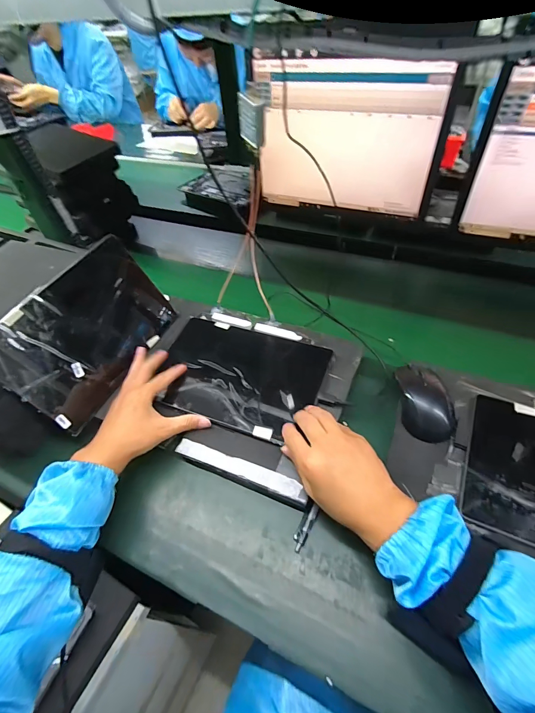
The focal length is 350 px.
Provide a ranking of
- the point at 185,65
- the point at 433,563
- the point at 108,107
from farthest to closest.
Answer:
the point at 108,107
the point at 185,65
the point at 433,563

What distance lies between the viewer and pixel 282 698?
415 mm

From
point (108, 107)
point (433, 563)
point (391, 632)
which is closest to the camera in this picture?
point (433, 563)

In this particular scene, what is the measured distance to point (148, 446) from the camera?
442 millimetres

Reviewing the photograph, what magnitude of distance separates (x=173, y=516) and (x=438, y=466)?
1.089 ft

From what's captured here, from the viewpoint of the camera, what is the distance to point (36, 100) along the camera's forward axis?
1507 millimetres

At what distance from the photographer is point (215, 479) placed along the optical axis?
1.499 ft

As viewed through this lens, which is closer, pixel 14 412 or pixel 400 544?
pixel 400 544

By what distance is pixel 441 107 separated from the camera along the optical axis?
1.779 feet

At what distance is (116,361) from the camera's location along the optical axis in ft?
1.850

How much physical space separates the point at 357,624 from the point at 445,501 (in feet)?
0.518

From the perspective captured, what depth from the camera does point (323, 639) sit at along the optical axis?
0.344 meters

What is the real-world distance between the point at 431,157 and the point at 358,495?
1.888 feet

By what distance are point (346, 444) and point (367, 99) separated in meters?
0.569

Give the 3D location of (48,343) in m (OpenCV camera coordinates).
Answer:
(-0.302, -0.019, 0.478)

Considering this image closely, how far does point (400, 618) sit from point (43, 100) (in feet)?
6.909

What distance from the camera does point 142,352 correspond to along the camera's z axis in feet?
1.765

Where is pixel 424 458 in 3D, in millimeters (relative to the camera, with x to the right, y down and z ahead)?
(193, 126, 426)

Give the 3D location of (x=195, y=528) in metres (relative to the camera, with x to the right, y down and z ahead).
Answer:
(-0.087, 0.208, 0.419)

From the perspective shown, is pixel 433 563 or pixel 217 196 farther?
pixel 217 196

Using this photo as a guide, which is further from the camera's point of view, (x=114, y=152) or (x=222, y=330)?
(x=114, y=152)

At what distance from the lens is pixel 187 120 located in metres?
1.338

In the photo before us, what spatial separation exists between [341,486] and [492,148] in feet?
1.857
